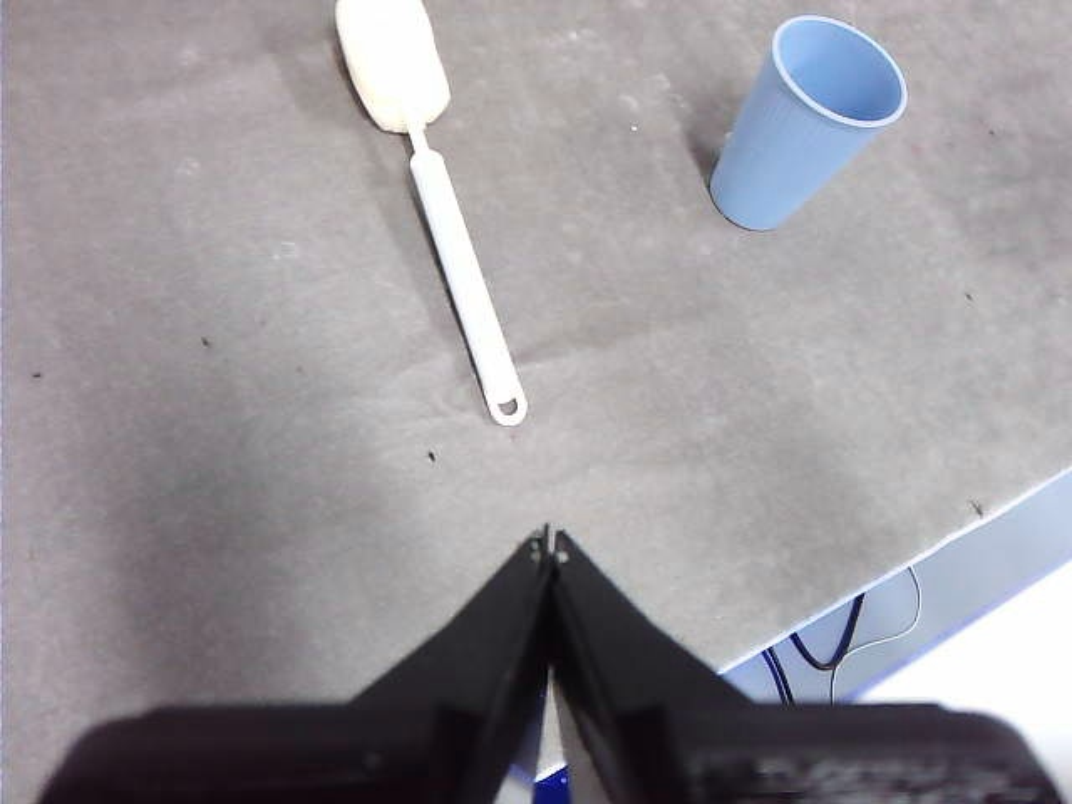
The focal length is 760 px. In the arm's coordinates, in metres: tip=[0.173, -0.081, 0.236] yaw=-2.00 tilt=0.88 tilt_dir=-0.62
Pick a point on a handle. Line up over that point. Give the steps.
Handle: at (508, 406)
Going straight down, the gripper lands at: (429, 729)
Error right in the picture ≈ 0.030 m
Error up in the picture ≈ 0.157 m
Picture right, in the arm's axes = (cos(yaw), sin(yaw)) = (cos(-2.00), sin(-2.00)) = (-0.416, -0.909)
Picture up, in the arm's axes = (-sin(yaw), cos(yaw)) = (0.909, -0.416)
Move = error right · picture right + error up · picture up = 0.030 · (-0.416, -0.909) + 0.157 · (0.909, -0.416) = (0.130, -0.093) m
Target = tip + move = (0.173, -0.081) + (0.130, -0.093) = (0.303, -0.174) m
Distance to move = √(0.130² + (-0.093)²) = 0.160 m
Lined up to begin with (within 0.02 m)? 0.160 ≥ 0.02, so no
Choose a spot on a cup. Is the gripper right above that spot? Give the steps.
Cup: at (828, 91)
Going straight down, the gripper lands at: (429, 729)
Error right in the picture ≈ 0.210 m
Error up in the picture ≈ 0.355 m
Picture right, in the arm's axes = (cos(yaw), sin(yaw)) = (cos(-2.00), sin(-2.00)) = (-0.416, -0.909)
Picture up, in the arm's axes = (-sin(yaw), cos(yaw)) = (0.909, -0.416)
Move = error right · picture right + error up · picture up = 0.210 · (-0.416, -0.909) + 0.355 · (0.909, -0.416) = (0.235, -0.339) m
Target = tip + move = (0.173, -0.081) + (0.235, -0.339) = (0.408, -0.420) m
Distance to move = √(0.235² + (-0.339)²) = 0.412 m
Lined up (within 0.02 m)? 0.412 ≥ 0.02, so no
